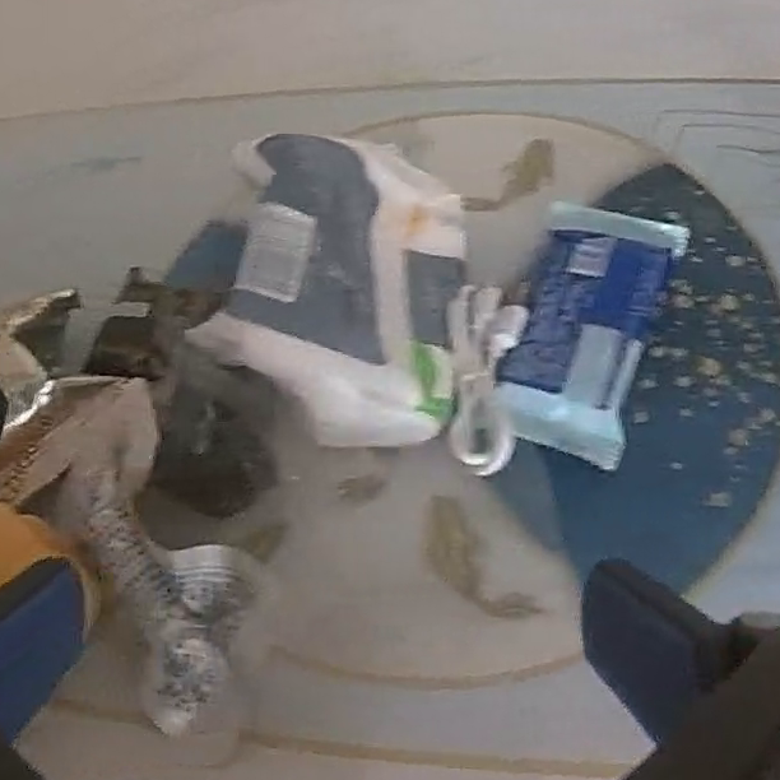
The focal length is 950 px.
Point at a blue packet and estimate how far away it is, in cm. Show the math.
Location: (602, 272)
Opposite edges: (529, 312), (643, 348)
Span in pixels = √((643 − 529)² + (348 − 312)²) = 120 px
Actual span ≈ 3.5 cm
Depth = focal length × actual span ÷ span in pixels = 950 × 3.5 ÷ 120 = 27.7 cm
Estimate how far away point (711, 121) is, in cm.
32.9
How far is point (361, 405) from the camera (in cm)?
24.4
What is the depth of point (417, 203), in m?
0.298
